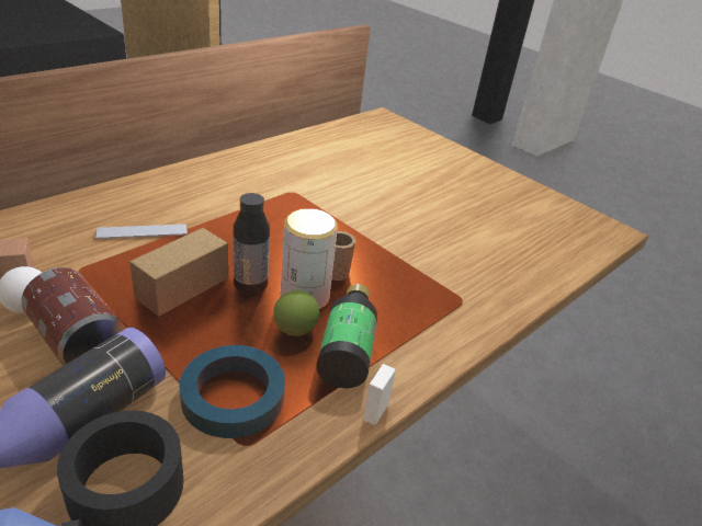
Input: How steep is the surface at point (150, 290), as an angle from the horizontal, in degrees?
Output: 90°
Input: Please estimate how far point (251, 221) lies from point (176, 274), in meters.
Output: 0.113 m
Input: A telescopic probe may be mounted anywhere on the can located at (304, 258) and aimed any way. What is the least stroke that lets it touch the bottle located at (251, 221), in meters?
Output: 0.022 m
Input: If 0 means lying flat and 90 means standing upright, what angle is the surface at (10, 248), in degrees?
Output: 0°
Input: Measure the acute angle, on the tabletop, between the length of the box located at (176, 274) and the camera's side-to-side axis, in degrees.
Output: 51°
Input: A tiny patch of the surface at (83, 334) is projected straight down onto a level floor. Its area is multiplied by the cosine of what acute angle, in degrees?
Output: 90°
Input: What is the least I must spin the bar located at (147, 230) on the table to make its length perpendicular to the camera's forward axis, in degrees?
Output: 14°
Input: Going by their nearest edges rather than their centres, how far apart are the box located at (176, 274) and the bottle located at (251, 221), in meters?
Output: 0.008 m
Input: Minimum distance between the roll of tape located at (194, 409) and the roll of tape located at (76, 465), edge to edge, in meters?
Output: 0.035 m
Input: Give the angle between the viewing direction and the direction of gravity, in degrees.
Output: 54°
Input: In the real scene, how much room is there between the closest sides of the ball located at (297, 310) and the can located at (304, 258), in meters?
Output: 0.005 m
